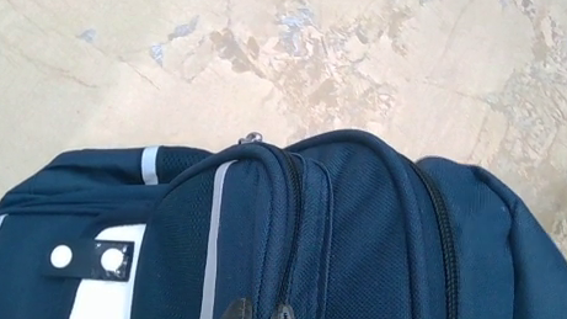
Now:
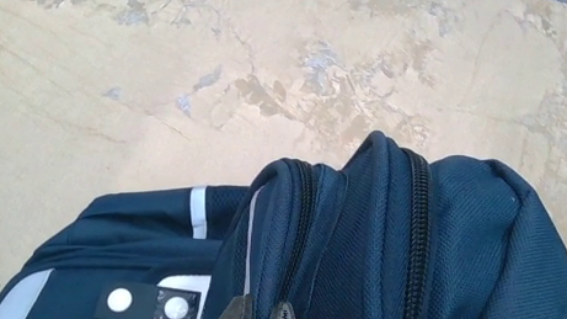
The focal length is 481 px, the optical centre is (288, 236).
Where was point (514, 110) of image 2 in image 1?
[480, 86]
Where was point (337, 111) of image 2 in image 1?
[307, 73]
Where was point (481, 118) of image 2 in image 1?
[446, 92]
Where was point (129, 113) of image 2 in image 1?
[102, 58]
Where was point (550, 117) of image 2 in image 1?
[513, 97]
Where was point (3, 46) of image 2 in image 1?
out of view
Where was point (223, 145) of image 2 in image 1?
[192, 98]
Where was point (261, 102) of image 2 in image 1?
[234, 58]
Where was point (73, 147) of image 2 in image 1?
[44, 87]
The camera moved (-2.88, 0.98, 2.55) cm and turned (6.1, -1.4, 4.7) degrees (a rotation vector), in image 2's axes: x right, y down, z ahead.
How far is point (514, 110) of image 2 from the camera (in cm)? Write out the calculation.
Same point in image 1: (480, 86)
Lens distortion: small
Corrected for the turn = (480, 86) rotated by (-6.1, 1.4, -4.7) degrees = (477, 124)
Disparity in x = 477 - 514 = -37 px
Pixels from centre = 477 - 288 = 189 px
Depth = (focal length * move right - pixels from centre * move ahead) / disparity = (481 * (-2.88) - 189 * 2.55) / (-37) = (-1385.28 - 481.95) / (-37) = -1867.23 / (-37) = 50.5 cm
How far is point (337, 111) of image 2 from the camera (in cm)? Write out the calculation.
Same point in image 1: (307, 73)
Lens distortion: small
Corrected for the turn = (307, 73) rotated by (-6.1, 1.4, -4.7) degrees = (307, 127)
Disparity in x = 307 - 337 = -30 px
Pixels from centre = 307 - 288 = 19 px
Depth = (focal length * move right - pixels from centre * move ahead) / disparity = (481 * (-2.88) - 19 * 2.55) / (-30) = (-1385.28 - 48.45) / (-30) = -1433.73 / (-30) = 47.8 cm
